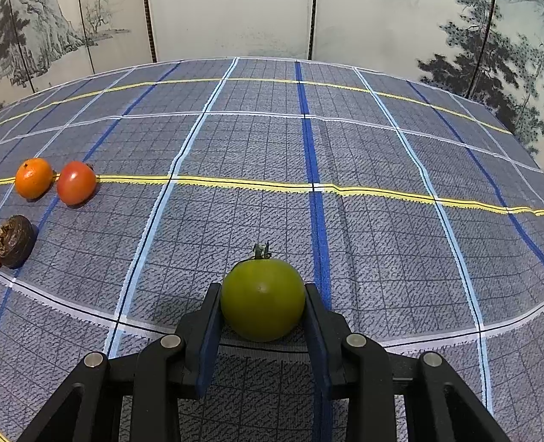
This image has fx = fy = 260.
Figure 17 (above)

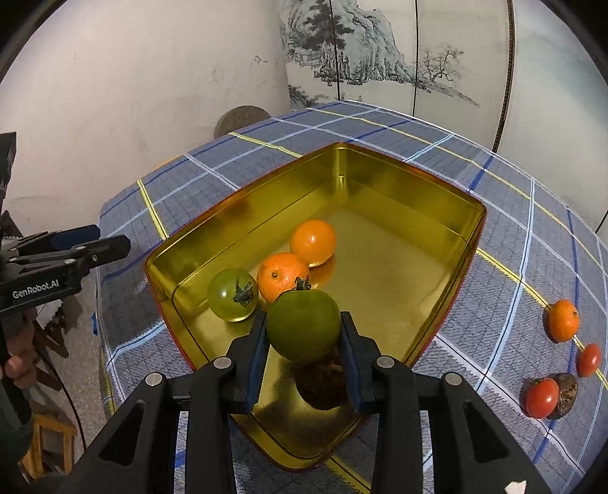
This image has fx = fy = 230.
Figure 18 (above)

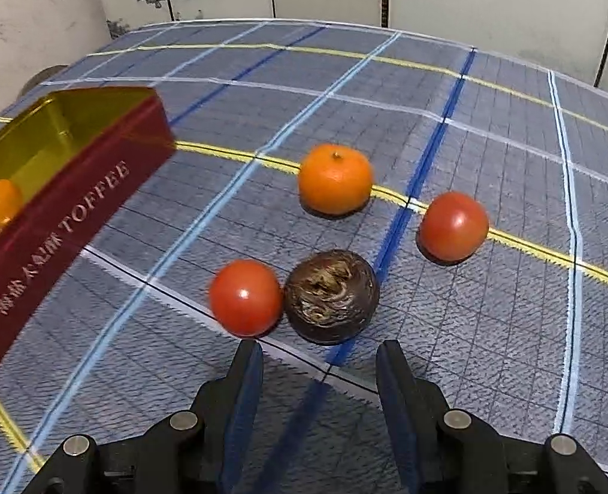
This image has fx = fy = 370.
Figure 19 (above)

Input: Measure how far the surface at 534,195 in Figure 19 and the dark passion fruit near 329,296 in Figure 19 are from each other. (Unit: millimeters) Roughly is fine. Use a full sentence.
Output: Measured in 3D, the distance from the surface at 534,195 in Figure 19 to the dark passion fruit near 329,296 in Figure 19 is 157mm.
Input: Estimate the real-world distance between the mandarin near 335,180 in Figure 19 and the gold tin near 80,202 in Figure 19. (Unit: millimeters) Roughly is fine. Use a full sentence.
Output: The distance of the mandarin near 335,180 in Figure 19 from the gold tin near 80,202 in Figure 19 is about 146mm.
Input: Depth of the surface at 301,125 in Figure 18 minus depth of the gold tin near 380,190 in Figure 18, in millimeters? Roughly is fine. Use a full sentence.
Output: From the camera, the surface at 301,125 in Figure 18 is more distant than the gold tin near 380,190 in Figure 18 by 175mm.
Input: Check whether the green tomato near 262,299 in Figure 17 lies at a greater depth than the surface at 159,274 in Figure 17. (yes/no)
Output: No
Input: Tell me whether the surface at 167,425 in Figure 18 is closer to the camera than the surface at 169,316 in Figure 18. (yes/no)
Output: Yes
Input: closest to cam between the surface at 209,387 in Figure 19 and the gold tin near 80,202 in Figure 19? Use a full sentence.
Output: From the camera's viewpoint, the closer of the surface at 209,387 in Figure 19 and the gold tin near 80,202 in Figure 19 is the surface at 209,387 in Figure 19.
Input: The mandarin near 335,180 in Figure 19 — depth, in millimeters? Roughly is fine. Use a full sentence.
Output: Judging by eye, the mandarin near 335,180 in Figure 19 is 177mm from the camera.
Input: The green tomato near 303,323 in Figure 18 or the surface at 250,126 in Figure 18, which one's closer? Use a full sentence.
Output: Weighing the surface at 250,126 in Figure 18 against the green tomato near 303,323 in Figure 18 for camera distance, the nearer is the green tomato near 303,323 in Figure 18.
